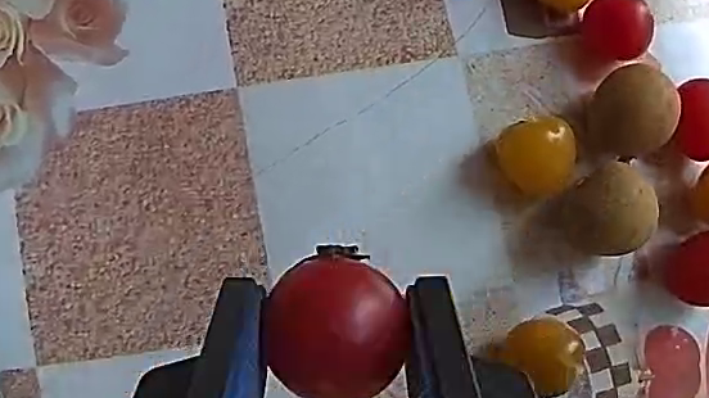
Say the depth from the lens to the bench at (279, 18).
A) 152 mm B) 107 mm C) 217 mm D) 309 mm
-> C
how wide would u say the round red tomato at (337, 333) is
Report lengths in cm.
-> 2.4 cm
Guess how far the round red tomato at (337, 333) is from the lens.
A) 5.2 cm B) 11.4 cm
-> B
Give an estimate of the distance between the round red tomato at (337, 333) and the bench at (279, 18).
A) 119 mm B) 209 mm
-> A
